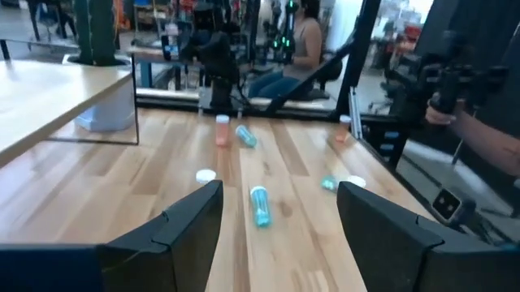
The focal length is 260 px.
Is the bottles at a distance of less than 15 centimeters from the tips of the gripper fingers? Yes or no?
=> no
